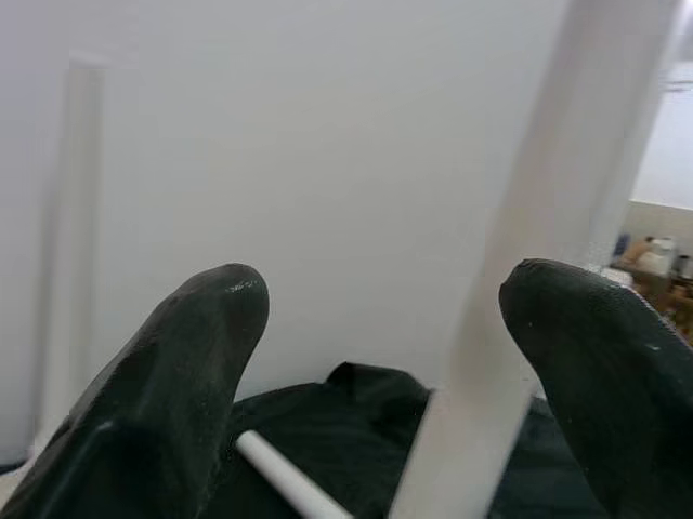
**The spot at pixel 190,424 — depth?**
0.063 m.

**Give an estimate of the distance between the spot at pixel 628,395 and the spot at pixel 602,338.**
0.009 m.

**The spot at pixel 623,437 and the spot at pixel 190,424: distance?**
0.063 m.

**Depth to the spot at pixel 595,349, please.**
0.070 m.

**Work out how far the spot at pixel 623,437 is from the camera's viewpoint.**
0.064 m.

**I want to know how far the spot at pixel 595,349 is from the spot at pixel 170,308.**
0.070 m.

